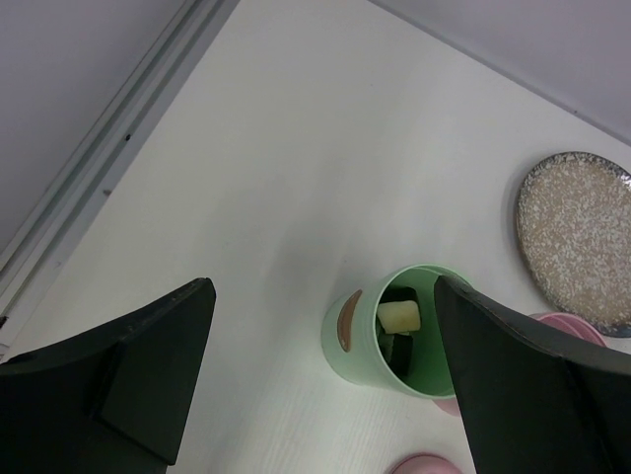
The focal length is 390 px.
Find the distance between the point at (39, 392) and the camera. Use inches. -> 2.4 in
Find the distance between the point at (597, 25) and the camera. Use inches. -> 20.7 in
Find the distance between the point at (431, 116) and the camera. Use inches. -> 21.8 in
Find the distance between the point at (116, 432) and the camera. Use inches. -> 3.2 in
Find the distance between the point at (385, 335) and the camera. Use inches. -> 16.2 in
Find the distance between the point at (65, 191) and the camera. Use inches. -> 17.0 in
